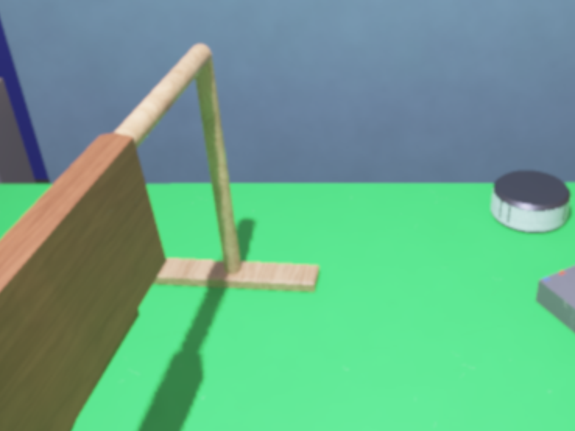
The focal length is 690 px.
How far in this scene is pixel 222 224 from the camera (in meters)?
0.642

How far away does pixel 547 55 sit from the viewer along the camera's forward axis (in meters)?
0.948

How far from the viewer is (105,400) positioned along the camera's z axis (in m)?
0.566

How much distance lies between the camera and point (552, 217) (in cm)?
69.7

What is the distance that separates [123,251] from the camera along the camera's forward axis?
414 millimetres

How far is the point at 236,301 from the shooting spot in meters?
0.656

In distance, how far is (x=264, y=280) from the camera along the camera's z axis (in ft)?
2.166
